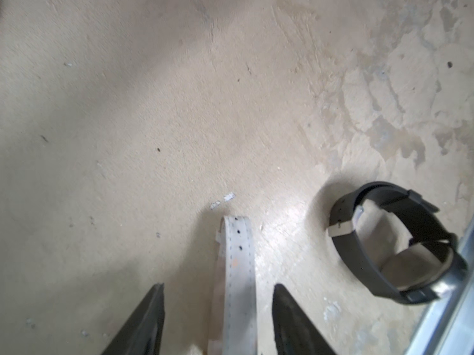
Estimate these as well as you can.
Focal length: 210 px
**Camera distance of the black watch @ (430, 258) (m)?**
0.113 m

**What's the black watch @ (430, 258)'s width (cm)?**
5.4 cm

